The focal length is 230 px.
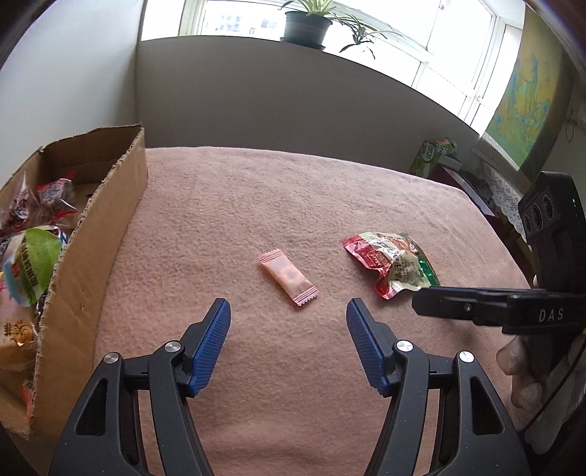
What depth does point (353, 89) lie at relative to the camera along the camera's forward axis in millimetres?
592

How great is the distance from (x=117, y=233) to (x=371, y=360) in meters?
0.179

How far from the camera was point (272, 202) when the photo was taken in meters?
0.218

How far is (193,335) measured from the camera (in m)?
0.081

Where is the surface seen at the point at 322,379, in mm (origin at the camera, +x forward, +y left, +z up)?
(116, -20, -80)

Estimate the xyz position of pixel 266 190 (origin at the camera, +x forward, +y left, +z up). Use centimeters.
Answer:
(22.8, 2.4, 5.5)

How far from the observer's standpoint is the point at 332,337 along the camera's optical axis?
0.448ft

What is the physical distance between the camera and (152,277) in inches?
5.31

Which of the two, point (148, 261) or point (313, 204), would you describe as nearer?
point (148, 261)

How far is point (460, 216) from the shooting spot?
321mm

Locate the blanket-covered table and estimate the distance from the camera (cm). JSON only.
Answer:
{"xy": [293, 190], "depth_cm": 23.8}

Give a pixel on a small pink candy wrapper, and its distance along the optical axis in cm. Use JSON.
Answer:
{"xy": [288, 278], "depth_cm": 16.1}

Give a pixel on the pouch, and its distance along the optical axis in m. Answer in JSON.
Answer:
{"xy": [392, 266], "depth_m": 0.176}

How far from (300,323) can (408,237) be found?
0.564ft

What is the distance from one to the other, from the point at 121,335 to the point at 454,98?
234.6 cm

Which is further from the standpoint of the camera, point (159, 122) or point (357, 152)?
point (357, 152)

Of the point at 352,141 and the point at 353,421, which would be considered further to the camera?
the point at 352,141

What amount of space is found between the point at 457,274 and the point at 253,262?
0.765ft

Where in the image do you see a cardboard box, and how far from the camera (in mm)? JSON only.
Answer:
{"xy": [99, 234], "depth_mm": 102}

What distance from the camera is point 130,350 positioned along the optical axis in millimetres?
97

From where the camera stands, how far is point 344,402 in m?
0.107

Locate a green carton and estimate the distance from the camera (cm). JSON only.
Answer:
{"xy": [434, 154], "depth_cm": 73.5}
